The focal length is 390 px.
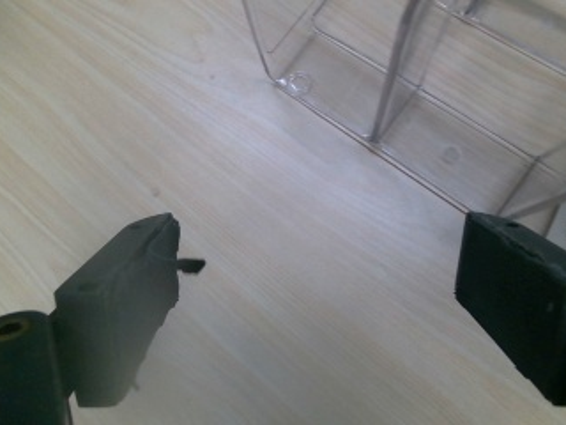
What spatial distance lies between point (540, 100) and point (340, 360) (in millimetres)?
188

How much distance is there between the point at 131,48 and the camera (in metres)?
0.269

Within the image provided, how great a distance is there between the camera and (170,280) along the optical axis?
9.1cm

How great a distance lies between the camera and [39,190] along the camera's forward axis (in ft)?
0.858

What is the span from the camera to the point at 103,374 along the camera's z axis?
0.067 metres

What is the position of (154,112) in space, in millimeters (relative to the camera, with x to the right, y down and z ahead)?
(-86, -67, 258)

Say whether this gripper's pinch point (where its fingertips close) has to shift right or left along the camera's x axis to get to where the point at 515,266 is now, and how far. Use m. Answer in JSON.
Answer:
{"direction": "right", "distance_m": 0.037}

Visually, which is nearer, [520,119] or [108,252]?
[108,252]

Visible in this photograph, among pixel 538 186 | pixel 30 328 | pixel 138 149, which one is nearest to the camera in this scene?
pixel 30 328

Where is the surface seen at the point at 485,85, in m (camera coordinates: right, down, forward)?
(0.120, -0.075, 0.226)

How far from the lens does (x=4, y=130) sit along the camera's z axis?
27.5 centimetres

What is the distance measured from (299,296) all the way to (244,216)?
0.058 m

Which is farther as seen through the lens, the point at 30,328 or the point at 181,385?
the point at 181,385

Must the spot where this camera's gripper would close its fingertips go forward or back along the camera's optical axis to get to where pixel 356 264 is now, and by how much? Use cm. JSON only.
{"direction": "forward", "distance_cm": 10.7}

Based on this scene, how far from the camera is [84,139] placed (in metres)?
0.263

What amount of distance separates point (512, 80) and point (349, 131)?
0.099 metres

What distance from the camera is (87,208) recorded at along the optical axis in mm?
253

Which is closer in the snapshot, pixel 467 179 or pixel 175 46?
pixel 467 179

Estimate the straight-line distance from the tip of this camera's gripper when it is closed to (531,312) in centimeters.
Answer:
5.7

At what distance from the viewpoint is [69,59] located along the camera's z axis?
10.88 inches

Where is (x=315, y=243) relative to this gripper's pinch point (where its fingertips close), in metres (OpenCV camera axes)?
(0.010, 0.012, 0.113)

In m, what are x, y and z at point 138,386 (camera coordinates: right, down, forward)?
(-0.085, 0.103, 0.227)

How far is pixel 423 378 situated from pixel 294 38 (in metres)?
0.218

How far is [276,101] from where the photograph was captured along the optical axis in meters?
0.245

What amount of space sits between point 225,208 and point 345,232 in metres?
0.075

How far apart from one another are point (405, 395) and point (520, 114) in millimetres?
171

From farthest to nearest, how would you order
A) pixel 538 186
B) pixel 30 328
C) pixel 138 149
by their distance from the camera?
pixel 138 149
pixel 538 186
pixel 30 328
